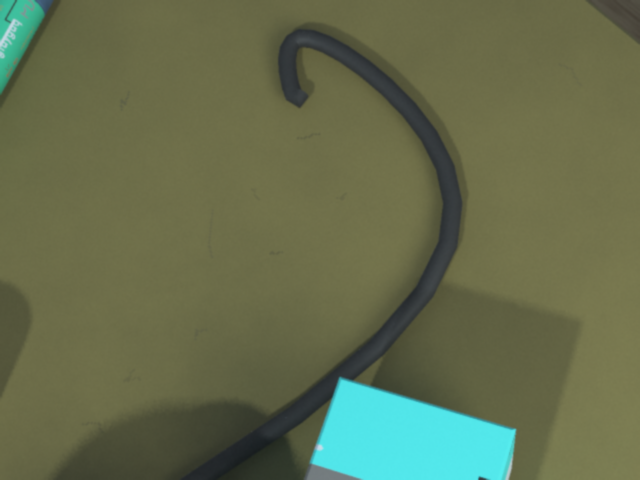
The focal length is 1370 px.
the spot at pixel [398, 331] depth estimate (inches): 16
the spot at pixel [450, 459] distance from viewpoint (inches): 14
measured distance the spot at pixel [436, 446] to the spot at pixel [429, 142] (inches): 5
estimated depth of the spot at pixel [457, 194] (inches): 17
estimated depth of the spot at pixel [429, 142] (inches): 17
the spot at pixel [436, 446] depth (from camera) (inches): 14
